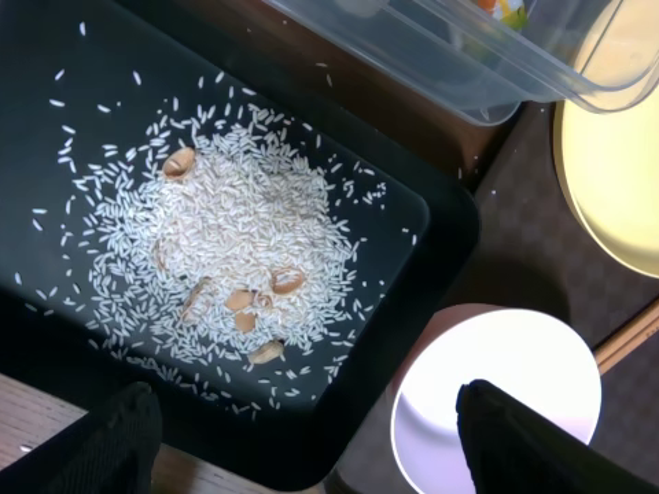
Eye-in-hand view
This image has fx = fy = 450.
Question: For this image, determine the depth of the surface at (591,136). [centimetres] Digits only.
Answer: 26.8

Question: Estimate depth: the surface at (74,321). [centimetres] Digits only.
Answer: 23.6

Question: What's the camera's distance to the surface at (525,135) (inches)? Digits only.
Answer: 10.3

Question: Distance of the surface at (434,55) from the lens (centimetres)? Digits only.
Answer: 22.7

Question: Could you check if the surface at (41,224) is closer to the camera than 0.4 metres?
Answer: Yes.

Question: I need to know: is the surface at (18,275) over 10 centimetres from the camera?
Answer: Yes.

